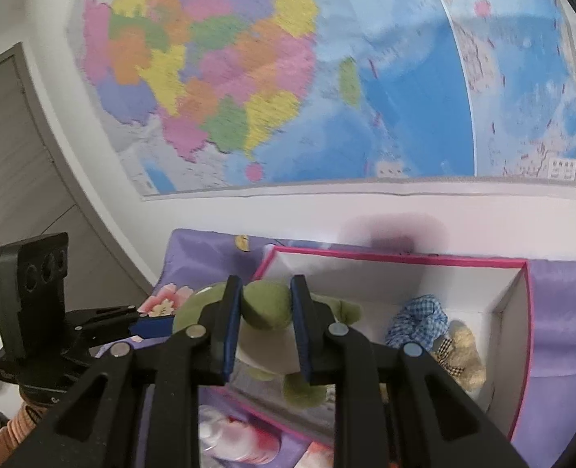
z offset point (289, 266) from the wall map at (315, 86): 10.7 centimeters.
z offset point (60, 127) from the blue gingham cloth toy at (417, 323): 60.3 centimeters.
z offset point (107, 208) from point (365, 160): 88.0 centimeters.
